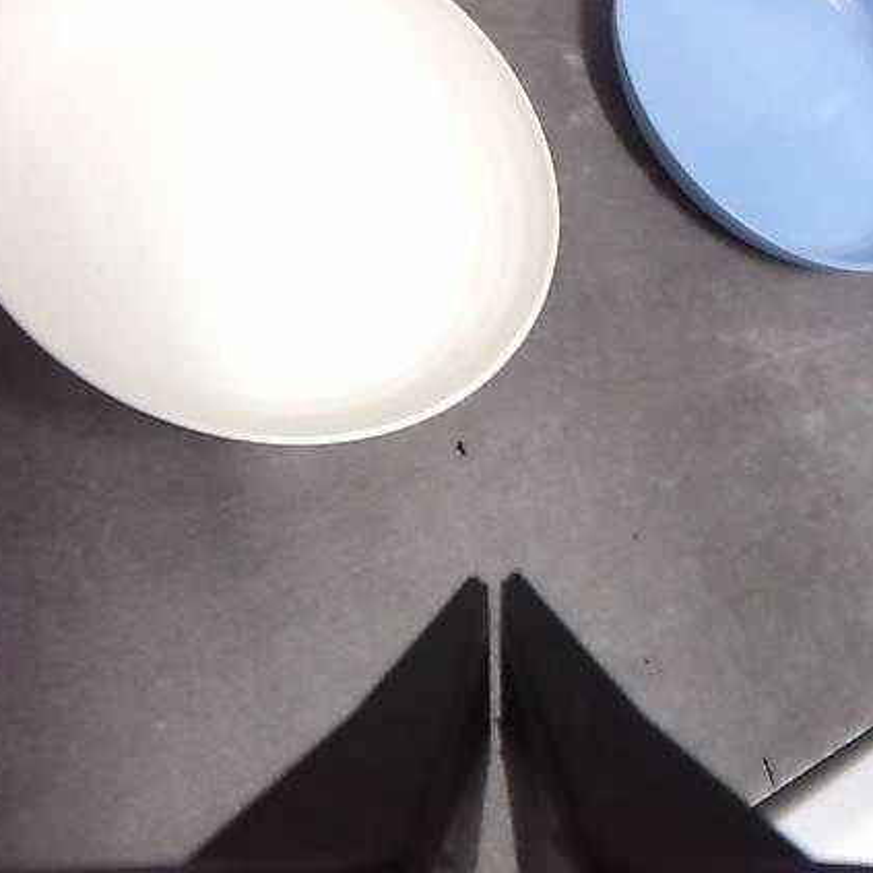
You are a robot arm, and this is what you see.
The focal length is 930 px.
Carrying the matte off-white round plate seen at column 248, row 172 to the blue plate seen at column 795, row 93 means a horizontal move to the right in the frame.
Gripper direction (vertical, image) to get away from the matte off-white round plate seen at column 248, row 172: down.
